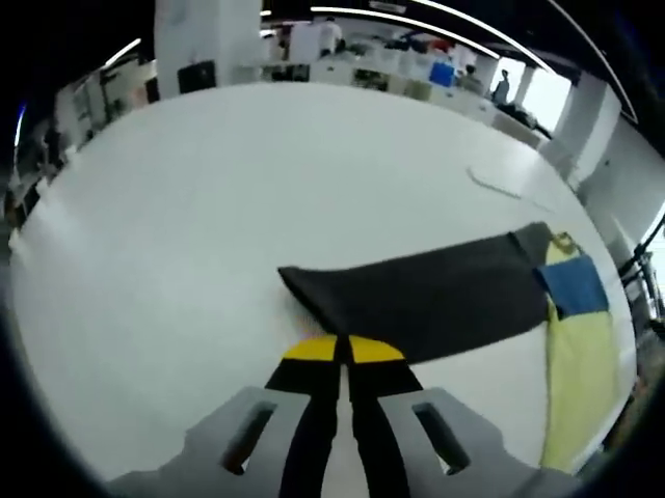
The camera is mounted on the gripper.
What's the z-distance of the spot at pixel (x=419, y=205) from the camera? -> That's 26.5 cm.
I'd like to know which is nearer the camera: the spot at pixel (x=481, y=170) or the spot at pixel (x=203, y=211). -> The spot at pixel (x=203, y=211) is closest.
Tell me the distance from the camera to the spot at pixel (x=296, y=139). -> 34.6 cm, roughly.
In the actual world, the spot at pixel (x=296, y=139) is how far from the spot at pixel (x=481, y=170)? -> That's roughly 37.1 cm.
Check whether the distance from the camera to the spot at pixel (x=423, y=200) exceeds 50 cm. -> Nope.
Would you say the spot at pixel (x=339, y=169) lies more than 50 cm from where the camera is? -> Nope.
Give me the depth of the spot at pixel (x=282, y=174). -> 27.5 cm from the camera.
